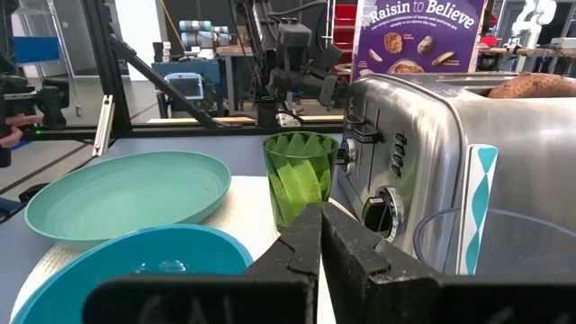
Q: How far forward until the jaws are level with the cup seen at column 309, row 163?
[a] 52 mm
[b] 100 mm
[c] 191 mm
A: c
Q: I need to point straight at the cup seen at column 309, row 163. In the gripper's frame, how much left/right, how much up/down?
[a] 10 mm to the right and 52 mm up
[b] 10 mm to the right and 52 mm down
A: b
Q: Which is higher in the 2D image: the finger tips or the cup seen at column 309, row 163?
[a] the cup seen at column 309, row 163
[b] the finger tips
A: a
